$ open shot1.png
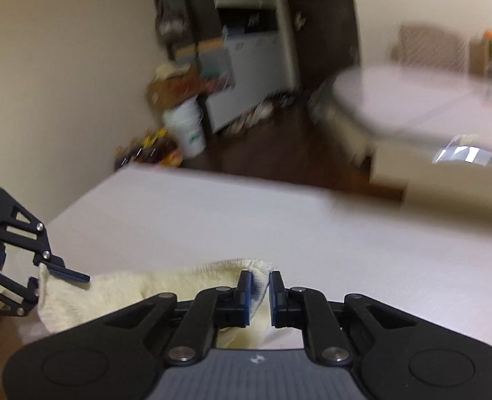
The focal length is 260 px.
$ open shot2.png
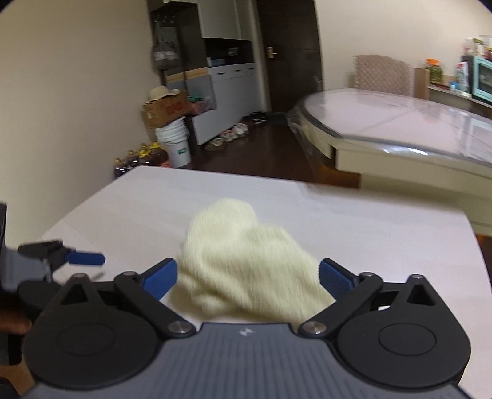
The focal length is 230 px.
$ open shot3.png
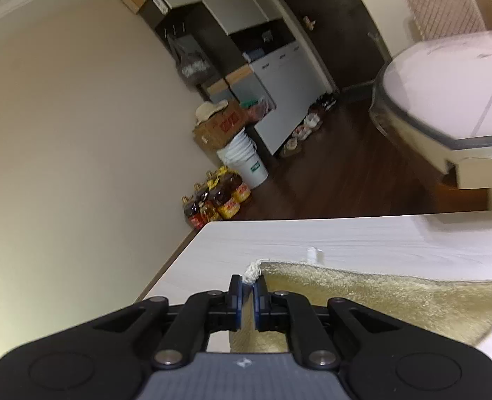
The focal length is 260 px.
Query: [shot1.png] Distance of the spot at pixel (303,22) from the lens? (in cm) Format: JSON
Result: {"value_cm": 265.4}
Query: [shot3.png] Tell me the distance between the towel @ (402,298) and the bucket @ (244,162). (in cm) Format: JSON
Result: {"value_cm": 195.0}
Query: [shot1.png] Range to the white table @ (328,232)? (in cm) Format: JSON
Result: {"value_cm": 28.9}
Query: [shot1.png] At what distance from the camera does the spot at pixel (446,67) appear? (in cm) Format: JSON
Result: {"value_cm": 100.6}
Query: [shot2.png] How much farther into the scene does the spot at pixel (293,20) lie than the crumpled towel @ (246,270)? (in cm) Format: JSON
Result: {"value_cm": 211.9}
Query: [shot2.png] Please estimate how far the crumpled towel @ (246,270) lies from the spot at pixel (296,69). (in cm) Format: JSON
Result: {"value_cm": 334.4}
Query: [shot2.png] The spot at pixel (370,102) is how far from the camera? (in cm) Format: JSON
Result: {"value_cm": 56.4}
